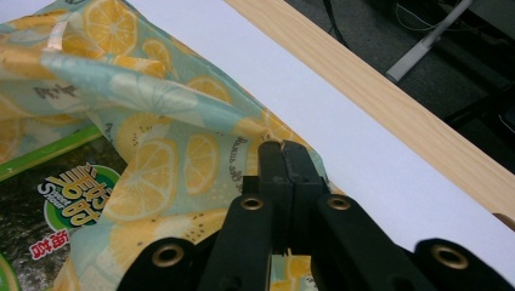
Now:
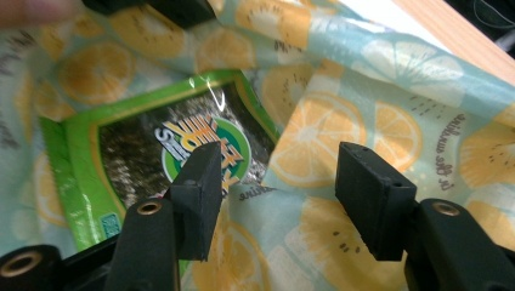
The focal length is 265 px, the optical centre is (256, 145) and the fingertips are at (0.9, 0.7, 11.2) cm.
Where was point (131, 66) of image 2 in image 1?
[20, 128]
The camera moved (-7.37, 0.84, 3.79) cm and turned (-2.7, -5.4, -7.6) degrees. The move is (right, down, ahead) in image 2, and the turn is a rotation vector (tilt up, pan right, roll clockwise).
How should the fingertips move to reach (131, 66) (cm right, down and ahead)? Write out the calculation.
In image 1: (20, 128)
Lens distortion: small
Without the rotation = (20, 128) rotated by (2.7, 5.4, 7.6) degrees = (65, 90)
Parallax in x = 65 - 131 = -66 px
Pixels from centre = 65 - 256 = -191 px
Depth = (focal length * move right - pixels from centre * move ahead) / parallax = (265 * (-7.37) - (-191) * 3.79) / (-66) = (-1953.05 - (-723.89)) / (-66) = -1229.16 / (-66) = 18.6 cm
Right of the camera = (x - centre x) * depth / focal length = (131 - 256) * 18.6 / 265 = -8.8 cm
Down from the camera = (y - centre y) * depth / focal length = (66 - 145) * 18.6 / 265 = -5.5 cm
Offset = (right, down, depth) - fingertips = (-8.8, -5.5, 18.6) - (0.9, 0.7, 11.2) = (-9.7, -6.2, 7.4) cm
If I closed now, would that point be between the fingertips? no
